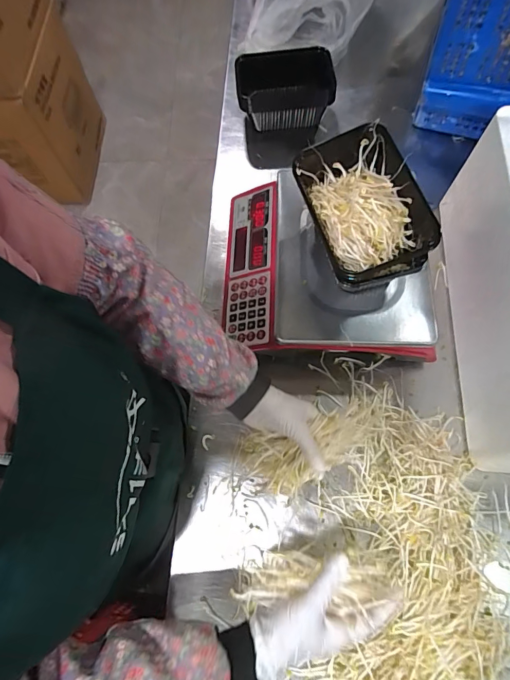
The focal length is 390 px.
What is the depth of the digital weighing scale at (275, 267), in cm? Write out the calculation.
Edges: (224, 271), (429, 273)
Actual size ≈ 32.5 cm
Size in pixels = √((429 − 224)² + (273 − 271)²) = 205 px
Depth = focal length × actual size / size in pixels = 390 × 32.5 / 205 = 61.8 cm
